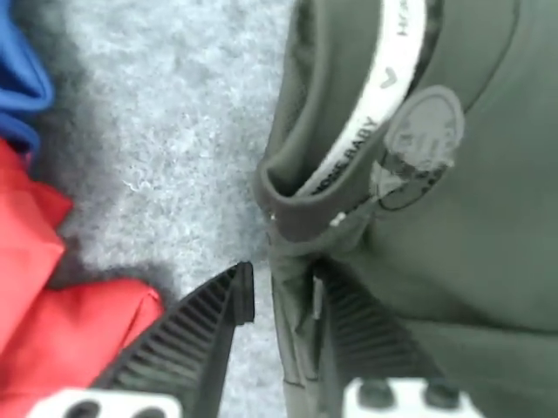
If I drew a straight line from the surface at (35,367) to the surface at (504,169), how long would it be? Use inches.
5.7in

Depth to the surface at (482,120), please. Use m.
0.114m

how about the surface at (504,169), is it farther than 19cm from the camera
no

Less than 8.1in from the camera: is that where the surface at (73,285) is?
yes

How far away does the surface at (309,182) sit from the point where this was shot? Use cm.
10.3cm

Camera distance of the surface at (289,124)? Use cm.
10.3cm

